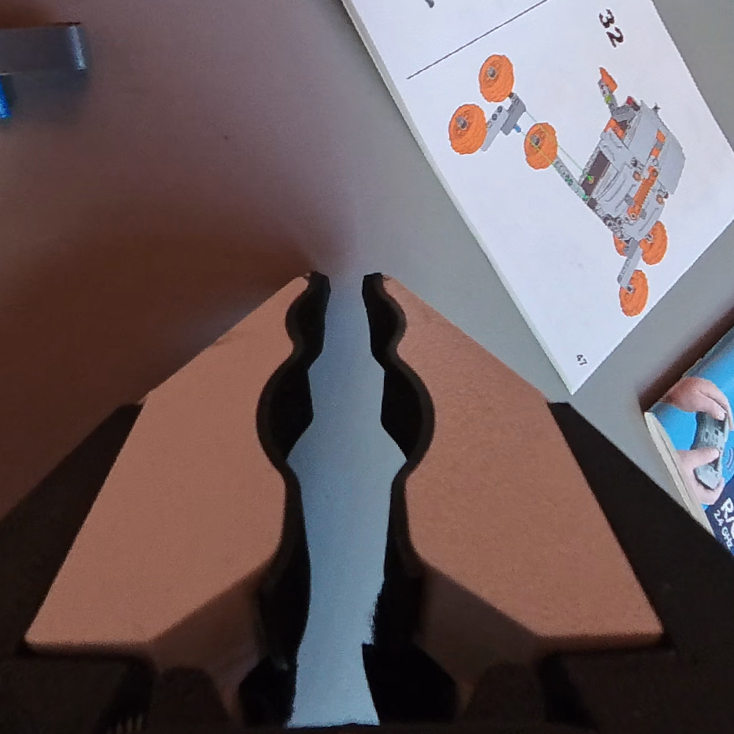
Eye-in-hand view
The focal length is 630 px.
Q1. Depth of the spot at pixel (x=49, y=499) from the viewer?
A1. 8.0 cm

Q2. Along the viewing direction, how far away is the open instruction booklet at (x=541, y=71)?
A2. 19.5 cm

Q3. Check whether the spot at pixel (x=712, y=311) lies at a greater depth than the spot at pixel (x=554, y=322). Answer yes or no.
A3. Yes

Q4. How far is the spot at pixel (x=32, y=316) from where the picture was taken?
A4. 12.6 cm

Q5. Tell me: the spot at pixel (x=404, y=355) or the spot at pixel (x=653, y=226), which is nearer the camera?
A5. The spot at pixel (x=404, y=355)

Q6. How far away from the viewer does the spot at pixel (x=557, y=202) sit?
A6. 19.4 cm

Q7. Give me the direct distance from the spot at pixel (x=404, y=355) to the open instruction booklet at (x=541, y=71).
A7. 13.7 cm

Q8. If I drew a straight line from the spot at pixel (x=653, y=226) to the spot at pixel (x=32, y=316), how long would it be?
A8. 19.0 cm

